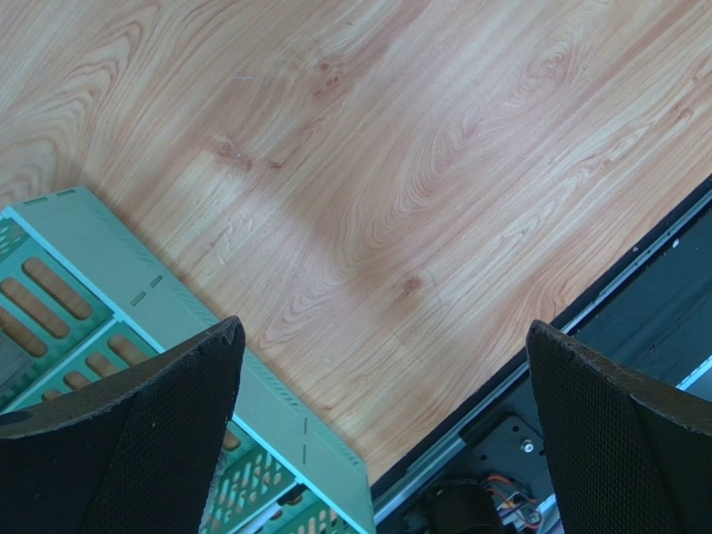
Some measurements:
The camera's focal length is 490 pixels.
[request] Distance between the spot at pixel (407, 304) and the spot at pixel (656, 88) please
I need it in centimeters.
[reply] about 26.0 centimeters
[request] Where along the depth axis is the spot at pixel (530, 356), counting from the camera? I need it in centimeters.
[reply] about 14.3 centimeters
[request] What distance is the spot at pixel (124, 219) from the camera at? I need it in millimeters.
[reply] about 368 millimeters
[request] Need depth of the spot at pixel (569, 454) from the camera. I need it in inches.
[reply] about 4.4 inches
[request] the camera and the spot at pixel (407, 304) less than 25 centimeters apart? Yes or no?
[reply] no
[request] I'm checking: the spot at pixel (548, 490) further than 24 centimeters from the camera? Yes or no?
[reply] yes
